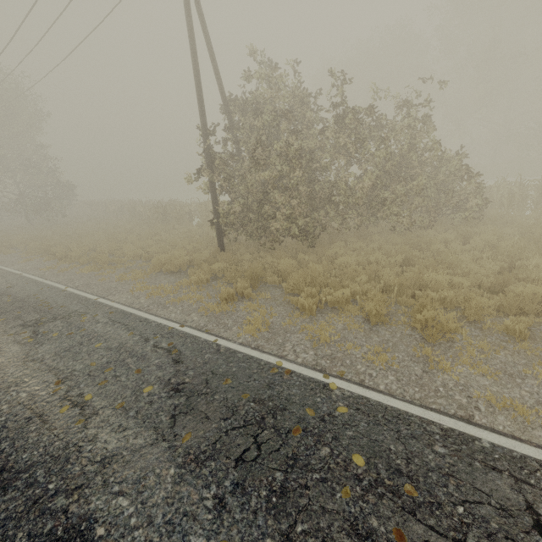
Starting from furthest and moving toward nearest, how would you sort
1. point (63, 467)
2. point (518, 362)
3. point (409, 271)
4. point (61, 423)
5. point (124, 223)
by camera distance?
point (124, 223)
point (409, 271)
point (518, 362)
point (61, 423)
point (63, 467)

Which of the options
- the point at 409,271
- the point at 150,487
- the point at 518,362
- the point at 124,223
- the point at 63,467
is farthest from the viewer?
the point at 124,223

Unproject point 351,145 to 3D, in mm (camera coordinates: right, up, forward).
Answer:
(2800, 4354, 9383)

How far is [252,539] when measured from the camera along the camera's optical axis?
2.62 m

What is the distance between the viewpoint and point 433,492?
2865 mm

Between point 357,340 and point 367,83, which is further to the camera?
point 367,83

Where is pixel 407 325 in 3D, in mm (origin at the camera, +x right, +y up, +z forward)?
(3010, -1202, 5965)

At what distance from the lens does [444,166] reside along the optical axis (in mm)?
11258

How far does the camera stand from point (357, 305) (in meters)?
7.00

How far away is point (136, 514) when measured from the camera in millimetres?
2926

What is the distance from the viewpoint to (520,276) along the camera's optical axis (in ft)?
24.0

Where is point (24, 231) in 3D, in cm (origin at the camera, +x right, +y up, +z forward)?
(-2271, 364, 2502)

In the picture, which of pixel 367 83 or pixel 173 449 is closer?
pixel 173 449

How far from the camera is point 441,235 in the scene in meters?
11.0

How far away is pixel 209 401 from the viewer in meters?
4.30

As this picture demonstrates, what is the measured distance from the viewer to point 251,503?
2916 mm

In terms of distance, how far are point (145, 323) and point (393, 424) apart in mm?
5913

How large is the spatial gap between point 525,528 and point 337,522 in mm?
1726

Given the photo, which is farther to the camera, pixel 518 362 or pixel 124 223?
pixel 124 223

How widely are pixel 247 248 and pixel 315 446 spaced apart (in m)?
9.39

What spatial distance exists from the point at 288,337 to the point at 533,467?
13.1 feet

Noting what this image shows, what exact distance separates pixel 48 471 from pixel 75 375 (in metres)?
2.02

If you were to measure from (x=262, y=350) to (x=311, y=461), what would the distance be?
8.33 feet
